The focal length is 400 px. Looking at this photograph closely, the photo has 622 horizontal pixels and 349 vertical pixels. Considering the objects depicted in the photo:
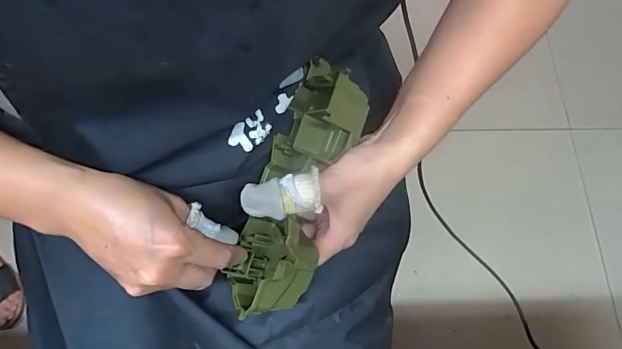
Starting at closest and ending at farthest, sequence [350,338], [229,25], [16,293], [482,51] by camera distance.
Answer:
[229,25]
[482,51]
[350,338]
[16,293]

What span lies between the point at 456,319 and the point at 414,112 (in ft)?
2.827

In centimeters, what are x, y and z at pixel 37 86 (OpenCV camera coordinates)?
(-14.5, -4.6, 21.2)

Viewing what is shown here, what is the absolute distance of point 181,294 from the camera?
0.292 m

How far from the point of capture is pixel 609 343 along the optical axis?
0.927 meters

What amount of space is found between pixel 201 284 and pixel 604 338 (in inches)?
40.93

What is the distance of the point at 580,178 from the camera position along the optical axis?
3.553ft

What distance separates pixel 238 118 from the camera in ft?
0.852

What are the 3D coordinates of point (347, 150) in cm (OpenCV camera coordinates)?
(2.6, -1.7, 28.6)

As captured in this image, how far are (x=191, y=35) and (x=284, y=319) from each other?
216 mm

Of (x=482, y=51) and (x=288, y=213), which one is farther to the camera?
(x=482, y=51)

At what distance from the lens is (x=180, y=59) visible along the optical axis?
0.205m

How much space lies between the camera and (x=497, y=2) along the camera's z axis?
285mm

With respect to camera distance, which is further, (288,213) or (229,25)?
(288,213)

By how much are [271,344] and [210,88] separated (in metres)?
0.192

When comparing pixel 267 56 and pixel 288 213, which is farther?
pixel 288 213

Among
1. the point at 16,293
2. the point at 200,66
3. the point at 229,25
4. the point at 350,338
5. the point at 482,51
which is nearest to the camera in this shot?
the point at 229,25

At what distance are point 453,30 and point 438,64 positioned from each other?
2.9cm

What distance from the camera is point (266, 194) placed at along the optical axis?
0.260 m

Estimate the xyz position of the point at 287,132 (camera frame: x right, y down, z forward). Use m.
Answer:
(-0.019, -0.033, 0.320)

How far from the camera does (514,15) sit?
290 mm

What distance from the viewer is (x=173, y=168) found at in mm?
290

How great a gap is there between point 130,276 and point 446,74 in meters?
0.250
